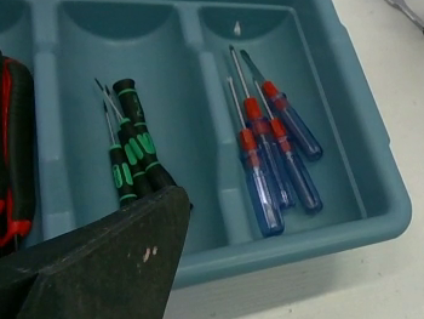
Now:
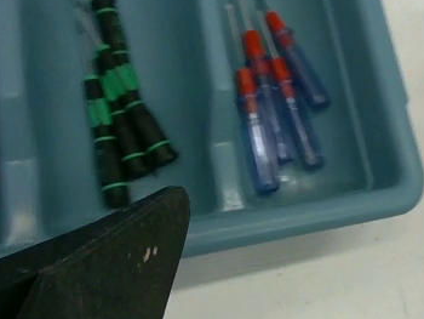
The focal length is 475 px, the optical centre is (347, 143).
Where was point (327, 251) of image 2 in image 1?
[334, 287]
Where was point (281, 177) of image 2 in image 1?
[285, 221]
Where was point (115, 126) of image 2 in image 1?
[137, 186]
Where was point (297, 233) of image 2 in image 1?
[299, 258]
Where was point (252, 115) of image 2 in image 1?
[256, 168]
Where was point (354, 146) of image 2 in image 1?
[348, 186]
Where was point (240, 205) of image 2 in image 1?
[248, 240]
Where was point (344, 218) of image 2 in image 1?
[341, 243]
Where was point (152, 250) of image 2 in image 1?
on the gripper
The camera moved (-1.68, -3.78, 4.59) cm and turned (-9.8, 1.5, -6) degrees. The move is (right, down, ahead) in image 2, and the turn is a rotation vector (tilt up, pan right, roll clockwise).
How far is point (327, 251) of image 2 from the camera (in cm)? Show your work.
Same point in image 1: (334, 287)
Lens distortion: small
Without the rotation = (334, 287) rotated by (9.8, -1.5, 6) degrees = (312, 199)
Disparity in y = 199 − 251 = -52 px
Pixels from centre = 199 − 143 = 56 px
Depth = (focal length × move down − pixels from centre × move ahead) / disparity = (475 × (-3.78) − 56 × 4.59) / (-52) = (-1795.5 − 257.04) / (-52) = -2052.54 / (-52) = 39.5 cm
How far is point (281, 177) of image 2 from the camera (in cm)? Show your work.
Same point in image 1: (285, 221)
Lens distortion: small
Without the rotation = (285, 221) rotated by (9.8, -1.5, 6) degrees = (270, 132)
Disparity in y = 132 − 177 = -45 px
Pixels from centre = 132 − 143 = -11 px
Depth = (focal length × move down − pixels from centre × move ahead) / disparity = (475 × (-3.78) − (-11) × 4.59) / (-45) = (-1795.5 − (-50.49)) / (-45) = -1745.01 / (-45) = 38.8 cm
